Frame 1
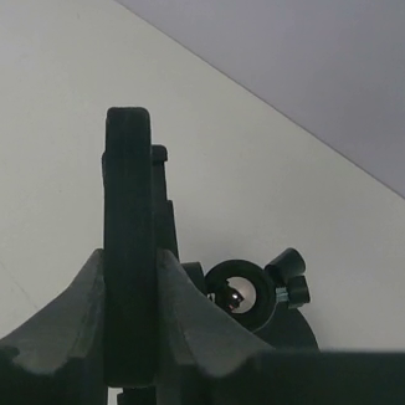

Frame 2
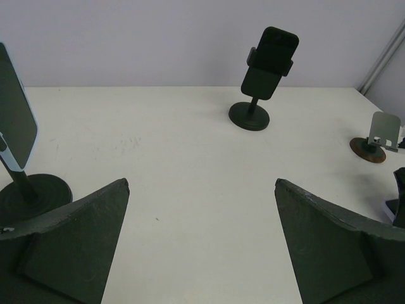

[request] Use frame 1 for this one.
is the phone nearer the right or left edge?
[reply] left
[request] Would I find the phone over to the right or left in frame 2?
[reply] right
